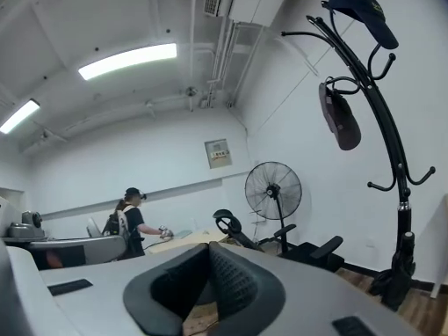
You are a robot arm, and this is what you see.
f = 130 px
(1) How much distance separates the camera from the fan?
Solution: ~1.75 m
(2) Grasp planning: width of the fan?
Solution: ~0.80 m
